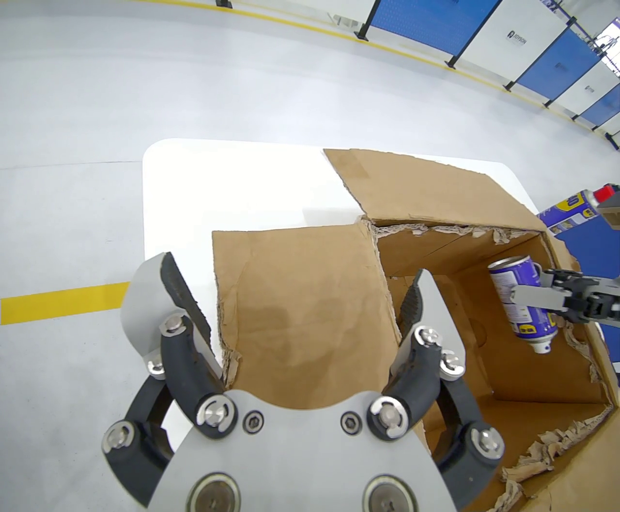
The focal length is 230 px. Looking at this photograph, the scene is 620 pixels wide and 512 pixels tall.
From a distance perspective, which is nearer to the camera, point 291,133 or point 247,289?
point 247,289

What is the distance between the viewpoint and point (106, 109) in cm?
112.4

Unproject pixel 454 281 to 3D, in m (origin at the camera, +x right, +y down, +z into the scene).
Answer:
(0.280, 0.038, 0.414)

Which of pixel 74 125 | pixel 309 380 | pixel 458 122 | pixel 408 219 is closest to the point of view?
pixel 309 380

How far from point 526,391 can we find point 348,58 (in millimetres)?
2671

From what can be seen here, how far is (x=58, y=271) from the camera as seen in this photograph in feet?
2.652

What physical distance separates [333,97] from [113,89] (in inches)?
55.76

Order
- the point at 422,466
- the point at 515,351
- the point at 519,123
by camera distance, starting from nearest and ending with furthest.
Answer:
the point at 422,466
the point at 515,351
the point at 519,123

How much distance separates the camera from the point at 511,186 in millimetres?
637

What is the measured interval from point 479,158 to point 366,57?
143.2 centimetres

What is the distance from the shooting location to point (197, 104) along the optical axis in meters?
1.310

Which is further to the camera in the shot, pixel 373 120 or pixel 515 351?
pixel 373 120

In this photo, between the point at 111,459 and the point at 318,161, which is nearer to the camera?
the point at 111,459

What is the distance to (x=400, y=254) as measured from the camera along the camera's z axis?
28.5 cm

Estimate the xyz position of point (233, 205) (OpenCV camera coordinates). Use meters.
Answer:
(-0.100, -0.082, 0.342)

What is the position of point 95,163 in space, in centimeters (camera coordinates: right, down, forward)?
(-93.9, -44.4, 100.3)

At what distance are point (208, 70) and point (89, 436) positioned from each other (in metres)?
1.963

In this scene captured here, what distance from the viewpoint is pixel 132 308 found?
86mm

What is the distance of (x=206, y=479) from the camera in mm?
48

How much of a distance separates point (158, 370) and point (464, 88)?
151.37 inches

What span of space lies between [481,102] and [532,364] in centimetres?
355.5

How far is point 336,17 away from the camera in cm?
218.9

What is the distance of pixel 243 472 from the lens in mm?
49
